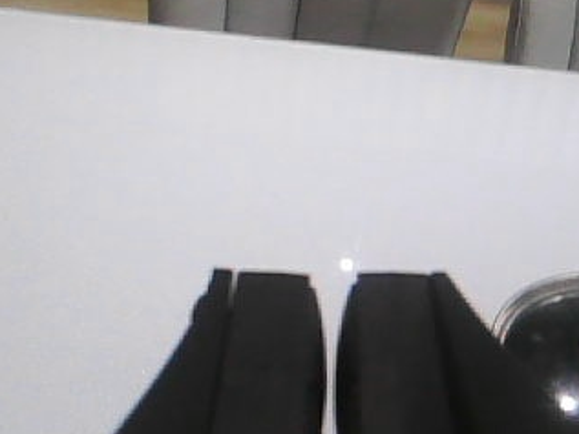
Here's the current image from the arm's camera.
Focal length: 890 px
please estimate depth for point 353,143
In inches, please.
Approximately 29.2 inches.
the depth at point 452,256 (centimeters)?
62.2 centimeters or so.
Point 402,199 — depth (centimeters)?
It's about 67.6 centimeters away.
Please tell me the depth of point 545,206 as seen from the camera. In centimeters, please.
Its depth is about 69.0 centimeters.
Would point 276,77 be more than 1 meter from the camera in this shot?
Nope
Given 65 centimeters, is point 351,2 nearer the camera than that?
Nope
